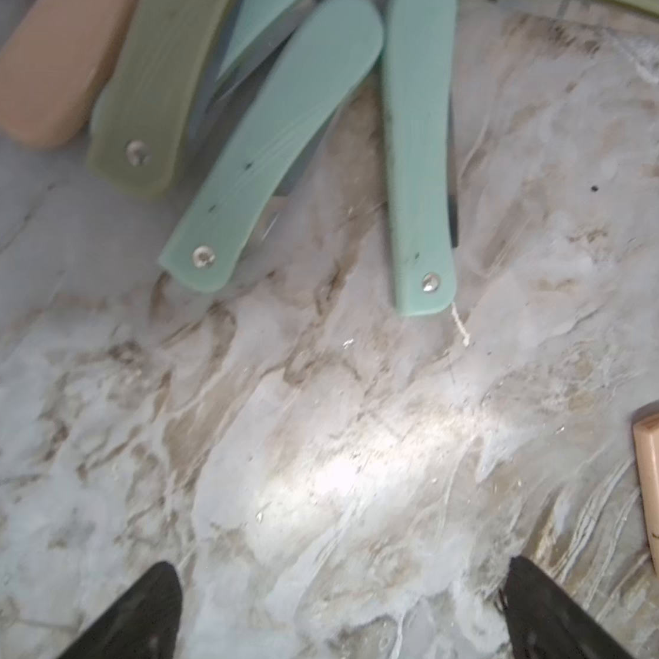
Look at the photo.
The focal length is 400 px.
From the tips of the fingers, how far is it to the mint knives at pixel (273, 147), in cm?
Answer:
11.5 cm
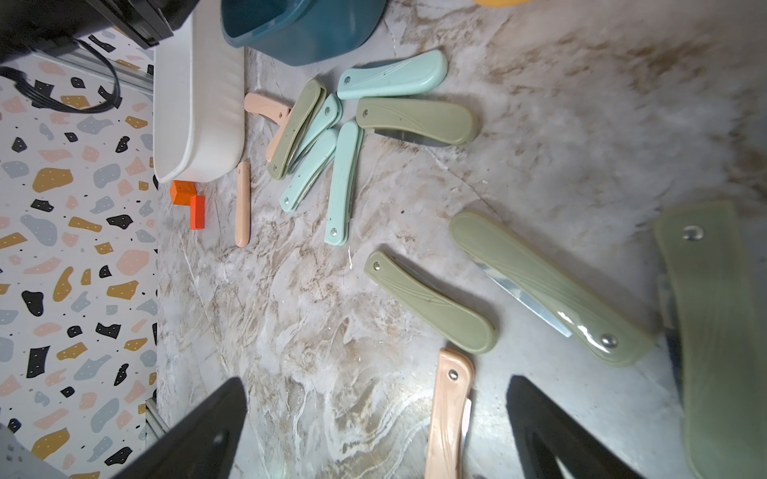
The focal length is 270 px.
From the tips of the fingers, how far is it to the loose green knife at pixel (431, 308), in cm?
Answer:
8.0 cm
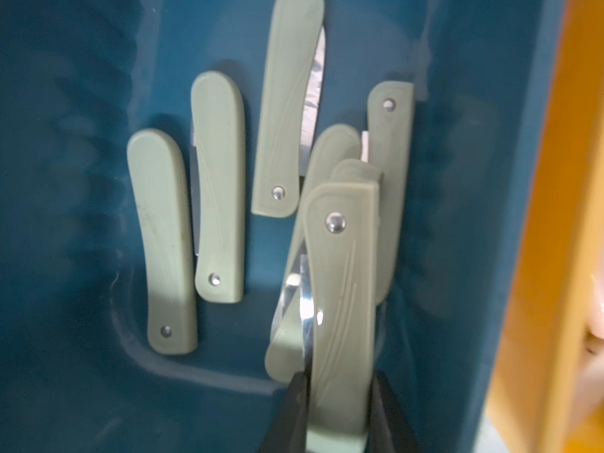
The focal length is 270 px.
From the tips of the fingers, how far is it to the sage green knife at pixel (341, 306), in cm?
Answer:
3.4 cm
